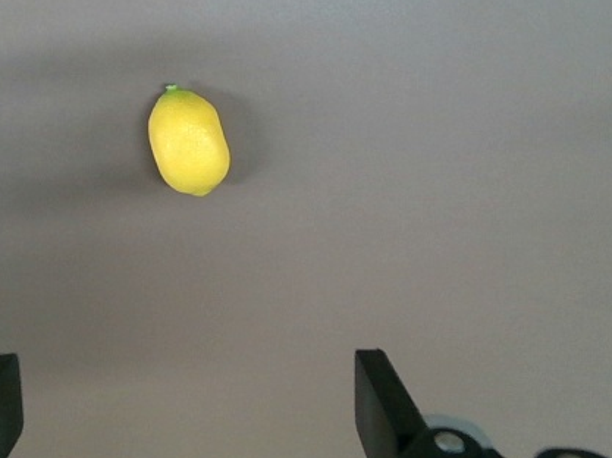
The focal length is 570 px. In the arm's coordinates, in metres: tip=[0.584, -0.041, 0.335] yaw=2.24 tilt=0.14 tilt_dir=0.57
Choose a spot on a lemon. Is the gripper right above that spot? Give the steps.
Lemon: at (185, 131)
Going straight down, the gripper lands at: (213, 134)
Gap right in the image ≈ -0.021 m
Gap up in the image ≈ 0.004 m
Image right, in the arm's axes = (cos(yaw), sin(yaw)) = (cos(2.24), sin(2.24)) = (-0.620, 0.784)
Image up, in the arm's axes = (-sin(yaw), cos(yaw)) = (-0.784, -0.620)
Move = gap right × image right + gap up × image up = -0.021 × (-0.620, 0.784) + 0.004 × (-0.784, -0.620) = (0.010, -0.019) m
Target = tip + move = (0.584, -0.041) + (0.010, -0.019) = (0.594, -0.060) m
Distance to move = √(0.010² + (-0.019)²) = 0.021 m
Lined up (within 0.02 m)? 0.021 ≥ 0.02, so no
